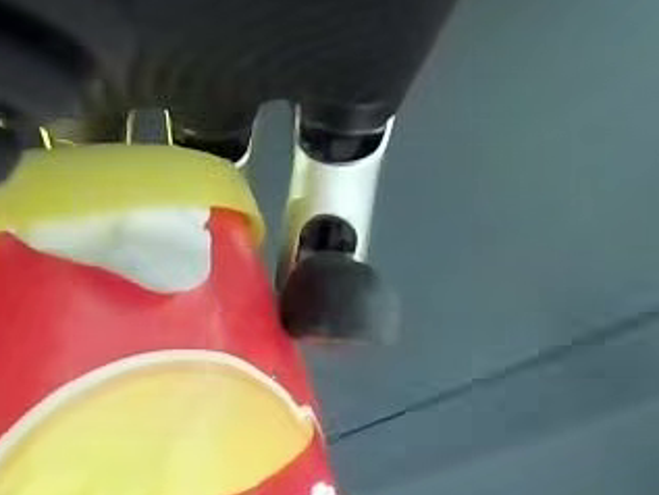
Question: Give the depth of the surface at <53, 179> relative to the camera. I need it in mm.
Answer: 83 millimeters

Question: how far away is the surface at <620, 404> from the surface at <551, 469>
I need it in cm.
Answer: 4.7 centimeters

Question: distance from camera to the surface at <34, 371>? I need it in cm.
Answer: 7.1 centimeters

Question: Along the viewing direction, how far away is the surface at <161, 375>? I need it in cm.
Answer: 7.9 centimeters

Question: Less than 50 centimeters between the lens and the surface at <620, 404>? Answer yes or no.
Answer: Yes

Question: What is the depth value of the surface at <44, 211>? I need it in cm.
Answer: 8.0 centimeters

